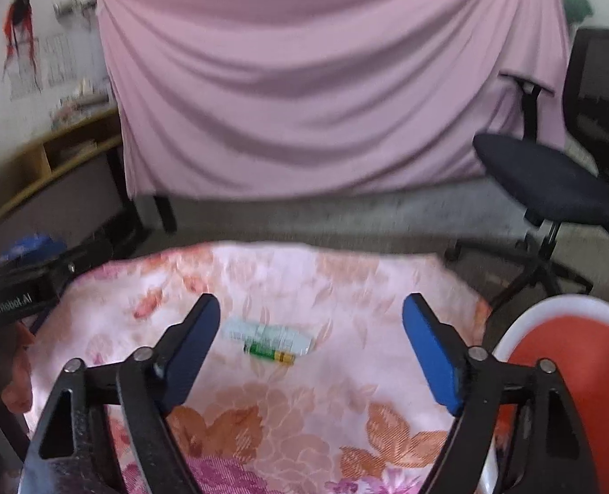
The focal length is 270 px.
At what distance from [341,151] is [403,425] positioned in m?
0.856

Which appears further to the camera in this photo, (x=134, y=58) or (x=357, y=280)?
(x=134, y=58)

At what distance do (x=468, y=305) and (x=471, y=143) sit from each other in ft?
2.431

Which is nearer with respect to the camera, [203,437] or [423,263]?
[203,437]

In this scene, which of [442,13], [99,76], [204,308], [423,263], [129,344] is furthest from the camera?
[99,76]

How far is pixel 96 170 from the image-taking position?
3.445ft

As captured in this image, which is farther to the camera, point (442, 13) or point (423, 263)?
point (442, 13)

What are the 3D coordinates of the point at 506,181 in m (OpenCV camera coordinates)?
(0.430, -0.131, 0.449)

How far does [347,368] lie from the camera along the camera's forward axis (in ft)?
0.605

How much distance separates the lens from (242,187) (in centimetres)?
101.2

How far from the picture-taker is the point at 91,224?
3.495 feet

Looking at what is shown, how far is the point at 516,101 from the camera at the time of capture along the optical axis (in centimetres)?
59.5

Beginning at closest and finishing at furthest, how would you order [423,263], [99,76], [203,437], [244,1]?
[203,437] < [423,263] < [244,1] < [99,76]

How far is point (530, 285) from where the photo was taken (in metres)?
0.600

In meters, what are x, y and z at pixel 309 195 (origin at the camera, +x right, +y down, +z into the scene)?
(0.018, -0.190, 0.982)

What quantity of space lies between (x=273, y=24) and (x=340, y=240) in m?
0.879

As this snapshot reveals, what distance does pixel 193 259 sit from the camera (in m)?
0.302

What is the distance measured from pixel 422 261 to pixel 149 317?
0.288 metres

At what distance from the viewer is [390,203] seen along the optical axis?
40.58 inches

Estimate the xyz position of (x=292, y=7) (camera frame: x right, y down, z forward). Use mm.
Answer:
(-41, -766, 620)

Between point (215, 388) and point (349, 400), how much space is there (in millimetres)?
95

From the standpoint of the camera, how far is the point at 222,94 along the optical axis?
2.683 feet

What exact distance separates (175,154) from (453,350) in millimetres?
1124
